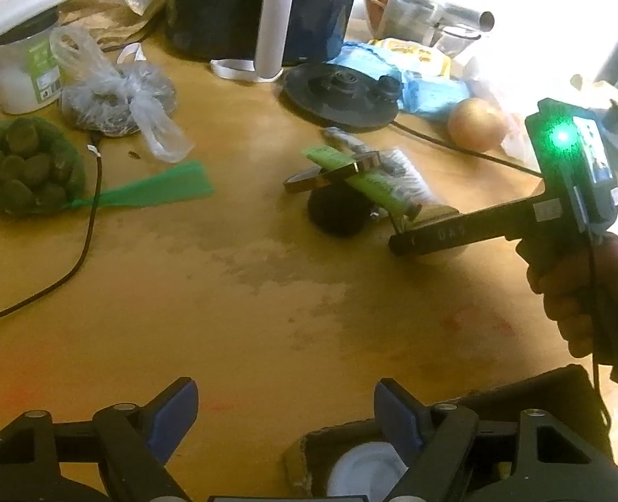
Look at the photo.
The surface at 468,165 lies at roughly 50 cm from the camera.
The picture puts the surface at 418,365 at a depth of 31 cm.
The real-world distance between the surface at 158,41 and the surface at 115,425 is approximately 61 cm.
